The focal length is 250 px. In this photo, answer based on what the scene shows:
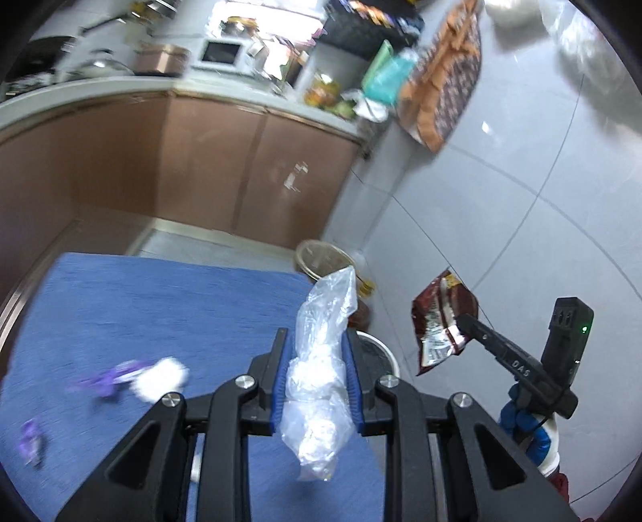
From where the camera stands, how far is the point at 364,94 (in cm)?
70.3

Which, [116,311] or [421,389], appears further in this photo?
[421,389]

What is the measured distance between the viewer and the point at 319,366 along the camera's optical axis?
0.102 m

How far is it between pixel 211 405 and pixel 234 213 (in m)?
1.171

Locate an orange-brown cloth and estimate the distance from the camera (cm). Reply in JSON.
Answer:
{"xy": [445, 76], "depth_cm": 56.5}

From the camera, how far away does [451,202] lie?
0.637 metres

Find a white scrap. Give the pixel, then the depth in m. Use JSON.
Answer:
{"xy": [161, 380], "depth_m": 0.250}

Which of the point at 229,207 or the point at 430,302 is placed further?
the point at 229,207

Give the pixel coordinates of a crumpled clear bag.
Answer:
[321,374]

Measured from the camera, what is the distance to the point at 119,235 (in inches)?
28.27

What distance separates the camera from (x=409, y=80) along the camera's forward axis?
23.42 inches

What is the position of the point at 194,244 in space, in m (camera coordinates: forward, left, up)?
(1.155, 0.640, 0.135)

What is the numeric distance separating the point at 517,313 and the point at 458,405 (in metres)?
0.495

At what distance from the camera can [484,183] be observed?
1.690 feet

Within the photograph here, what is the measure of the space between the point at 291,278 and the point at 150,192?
0.901 metres

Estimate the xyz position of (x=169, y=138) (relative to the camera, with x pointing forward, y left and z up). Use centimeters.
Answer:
(82.4, 65.3, 58.1)

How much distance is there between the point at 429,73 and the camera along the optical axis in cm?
56.7

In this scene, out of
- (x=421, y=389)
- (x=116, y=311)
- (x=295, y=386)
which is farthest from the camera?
(x=421, y=389)

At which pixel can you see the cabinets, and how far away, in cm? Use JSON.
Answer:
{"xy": [209, 161], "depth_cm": 93.6}

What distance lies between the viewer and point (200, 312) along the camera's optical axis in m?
0.371

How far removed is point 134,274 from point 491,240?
76.9 centimetres

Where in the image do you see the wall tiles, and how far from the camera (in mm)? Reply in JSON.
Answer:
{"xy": [502, 193], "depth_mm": 460}

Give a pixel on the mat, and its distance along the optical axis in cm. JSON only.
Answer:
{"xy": [169, 313], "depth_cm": 34.3}
